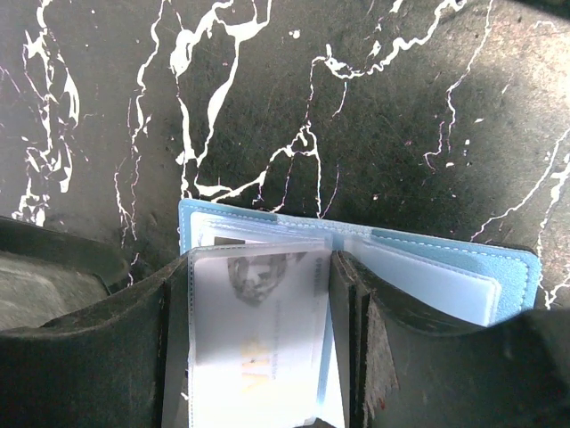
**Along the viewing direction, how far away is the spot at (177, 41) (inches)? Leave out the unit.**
6.3

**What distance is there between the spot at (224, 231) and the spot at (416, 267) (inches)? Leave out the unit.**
3.6

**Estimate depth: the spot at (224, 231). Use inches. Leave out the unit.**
6.8

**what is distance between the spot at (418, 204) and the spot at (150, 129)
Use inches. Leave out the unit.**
5.4

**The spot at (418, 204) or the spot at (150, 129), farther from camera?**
spot at (150, 129)

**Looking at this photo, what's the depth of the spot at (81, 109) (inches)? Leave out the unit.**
8.0

